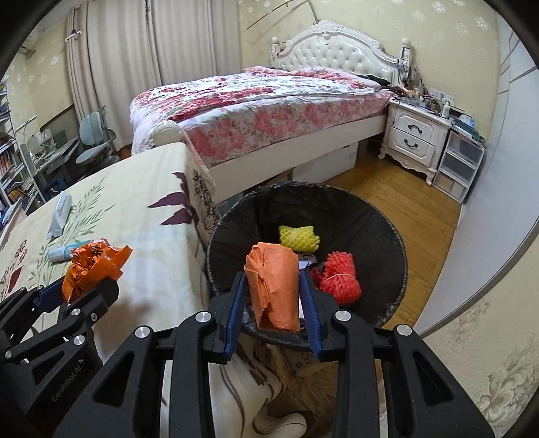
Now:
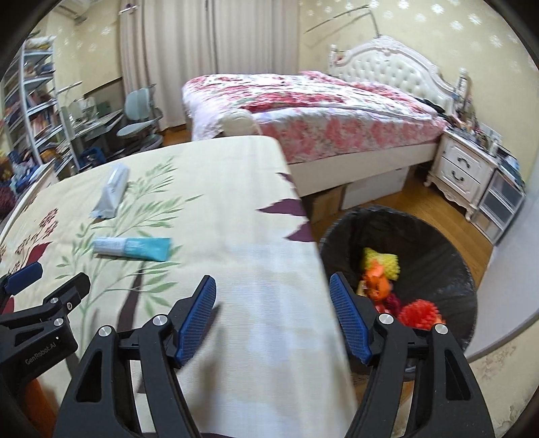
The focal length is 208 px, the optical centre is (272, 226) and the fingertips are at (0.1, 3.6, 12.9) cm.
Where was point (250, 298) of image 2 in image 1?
[128, 272]
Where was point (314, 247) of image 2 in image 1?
[183, 227]
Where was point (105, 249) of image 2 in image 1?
[55, 257]
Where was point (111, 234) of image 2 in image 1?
[59, 246]
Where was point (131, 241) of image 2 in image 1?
[68, 247]
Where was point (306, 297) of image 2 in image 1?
[165, 266]
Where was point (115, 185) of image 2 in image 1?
[61, 210]
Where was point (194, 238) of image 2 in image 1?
[104, 237]
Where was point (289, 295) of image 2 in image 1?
[154, 266]
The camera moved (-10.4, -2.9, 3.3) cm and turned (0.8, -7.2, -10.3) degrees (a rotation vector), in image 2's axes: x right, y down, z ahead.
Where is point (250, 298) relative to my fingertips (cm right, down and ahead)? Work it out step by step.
In image 1: (128, 272)
Lens distortion: too large to triangulate
Depth by eye ≈ 14.1 cm
Right of the camera ≈ -1.5 cm
Down from the camera ≈ 5.1 cm
From the fingertips = (right, down, depth) - fingertips = (-1.5, 5.1, 14.1) - (0.1, 3.6, 12.9) = (-1.6, 1.5, 1.2) cm
If I closed now, would that point be between the fingertips? maybe
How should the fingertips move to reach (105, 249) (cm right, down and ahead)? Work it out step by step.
In image 1: (55, 257)
Lens distortion: too large to triangulate
Depth by eye ≈ 15.3 cm
Right of the camera ≈ -16.2 cm
Down from the camera ≈ 2.2 cm
From the fingertips = (right, down, depth) - fingertips = (-16.2, 2.2, 15.3) - (0.1, 3.6, 12.9) = (-16.3, -1.4, 2.4) cm
If I closed now, would that point be between the fingertips? no
